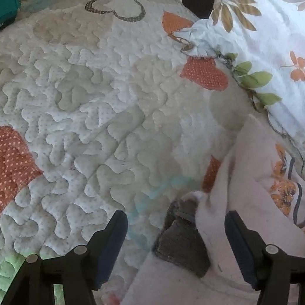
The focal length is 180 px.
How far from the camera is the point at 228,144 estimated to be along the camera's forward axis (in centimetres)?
24.3

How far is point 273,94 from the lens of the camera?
10.66 inches

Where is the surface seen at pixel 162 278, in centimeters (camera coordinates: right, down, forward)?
(0.6, 12.3, 14.5)

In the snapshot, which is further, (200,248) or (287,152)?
(287,152)

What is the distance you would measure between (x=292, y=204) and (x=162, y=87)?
28.6 cm

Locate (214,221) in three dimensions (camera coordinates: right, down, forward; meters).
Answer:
(0.059, 0.067, 0.158)

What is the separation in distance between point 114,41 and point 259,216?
0.313 metres

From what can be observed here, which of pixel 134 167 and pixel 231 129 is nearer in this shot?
pixel 134 167

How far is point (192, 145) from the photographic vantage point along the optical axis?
21.7 cm

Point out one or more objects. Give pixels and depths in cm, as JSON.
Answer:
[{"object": "heart-patterned quilt", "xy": [76, 110], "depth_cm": 16.8}]

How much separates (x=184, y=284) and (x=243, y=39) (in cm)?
39.0

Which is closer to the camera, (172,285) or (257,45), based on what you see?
(172,285)

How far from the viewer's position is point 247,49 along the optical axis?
0.261 m

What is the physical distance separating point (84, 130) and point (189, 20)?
0.339m

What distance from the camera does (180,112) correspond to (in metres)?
0.224

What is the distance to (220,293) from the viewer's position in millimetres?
156

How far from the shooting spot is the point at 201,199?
171 mm

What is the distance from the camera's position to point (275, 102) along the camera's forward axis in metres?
0.277
